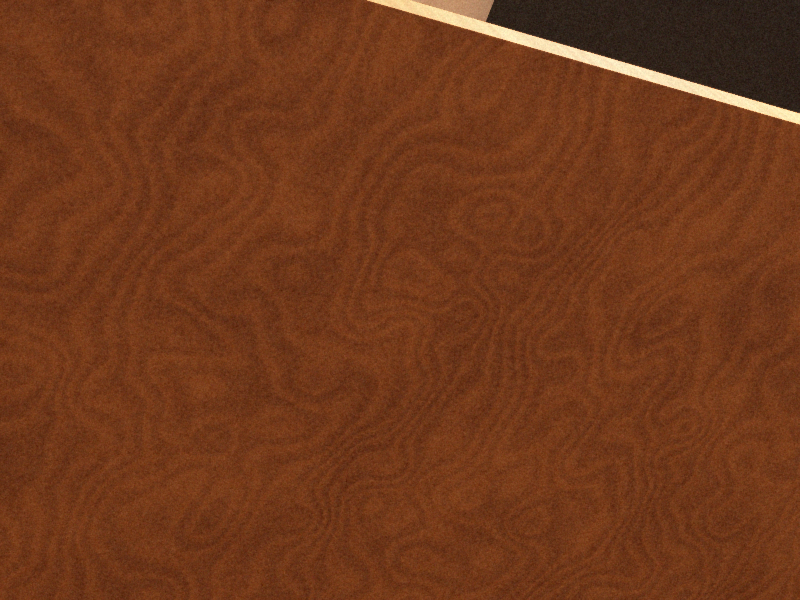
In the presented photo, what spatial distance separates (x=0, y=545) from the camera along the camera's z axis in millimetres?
533

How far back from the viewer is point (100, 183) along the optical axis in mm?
462

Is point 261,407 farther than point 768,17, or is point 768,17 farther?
point 768,17

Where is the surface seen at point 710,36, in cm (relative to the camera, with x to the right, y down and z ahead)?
(15.8, -13.4, 63.6)

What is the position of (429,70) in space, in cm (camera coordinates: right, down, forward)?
(1.1, -8.7, 47.6)

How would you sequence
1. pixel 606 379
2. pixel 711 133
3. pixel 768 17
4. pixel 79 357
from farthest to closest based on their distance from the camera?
pixel 768 17, pixel 606 379, pixel 711 133, pixel 79 357

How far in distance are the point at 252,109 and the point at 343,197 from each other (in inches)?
2.11

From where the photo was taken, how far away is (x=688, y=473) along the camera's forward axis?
0.632 m

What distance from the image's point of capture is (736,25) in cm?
63.0

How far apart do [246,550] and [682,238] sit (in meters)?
0.242

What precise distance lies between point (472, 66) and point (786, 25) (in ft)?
0.723

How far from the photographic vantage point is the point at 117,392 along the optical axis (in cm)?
51.0

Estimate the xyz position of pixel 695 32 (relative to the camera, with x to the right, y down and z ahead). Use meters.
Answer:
(0.151, -0.136, 0.638)

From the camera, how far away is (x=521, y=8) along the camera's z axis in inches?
26.36

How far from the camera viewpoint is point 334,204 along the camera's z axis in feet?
1.622

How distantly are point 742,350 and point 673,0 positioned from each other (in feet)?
0.599

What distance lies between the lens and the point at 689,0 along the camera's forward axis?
0.635m

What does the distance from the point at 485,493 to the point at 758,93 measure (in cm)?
24.5

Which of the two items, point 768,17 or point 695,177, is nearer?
point 695,177

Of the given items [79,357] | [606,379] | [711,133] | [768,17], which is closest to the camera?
[79,357]

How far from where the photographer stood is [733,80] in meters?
0.637

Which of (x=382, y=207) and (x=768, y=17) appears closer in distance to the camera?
(x=382, y=207)

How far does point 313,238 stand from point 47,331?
0.110 m
